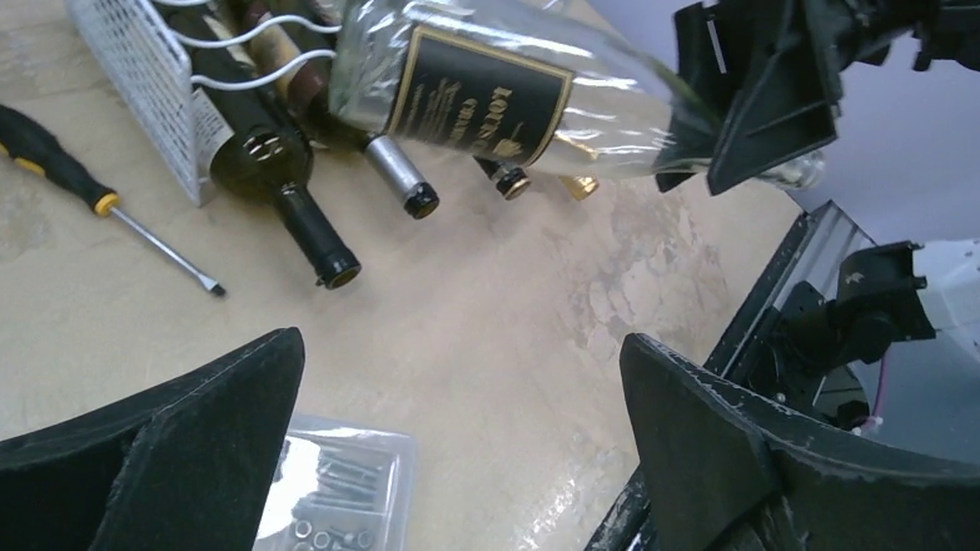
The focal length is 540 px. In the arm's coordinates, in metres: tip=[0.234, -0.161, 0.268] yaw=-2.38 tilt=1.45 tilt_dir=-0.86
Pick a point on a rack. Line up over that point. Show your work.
Rack: pixel (135, 46)
Going straight down, the gripper lands at: (336, 501)
Error right in the picture ≈ -0.178 m
Error up in the picture ≈ 0.238 m
Picture right, in the arm's axes = (cos(yaw), sin(yaw)) = (cos(-2.38), sin(-2.38)) = (-0.724, -0.690)
Picture up, in the arm's axes = (-sin(yaw), cos(yaw)) = (0.690, -0.724)
Move = error right × picture right + error up × picture up = -0.178 × (-0.724, -0.690) + 0.238 × (0.690, -0.724) = (0.293, -0.049) m
Target = tip + move = (0.234, -0.161) + (0.293, -0.049) = (0.527, -0.210) m
Distance to move = √(0.293² + (-0.049)²) = 0.297 m
Lined up before moving (within 0.02 m)? 0.297 ≥ 0.02, so no
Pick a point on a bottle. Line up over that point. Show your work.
Bottle: pixel (257, 149)
Going straight down, the gripper lands at: (336, 501)
Error right in the picture ≈ -0.095 m
Error up in the picture ≈ 0.206 m
Picture right, in the arm's axes = (cos(yaw), sin(yaw)) = (cos(-2.38), sin(-2.38)) = (-0.724, -0.690)
Picture up, in the arm's axes = (-sin(yaw), cos(yaw)) = (0.690, -0.724)
Move = error right × picture right + error up × picture up = -0.095 × (-0.724, -0.690) + 0.206 × (0.690, -0.724) = (0.211, -0.084) m
Target = tip + move = (0.234, -0.161) + (0.211, -0.084) = (0.445, -0.245) m
Distance to move = √(0.211² + (-0.084)²) = 0.227 m
Lined up before moving (within 0.02 m)? 0.227 ≥ 0.02, so no
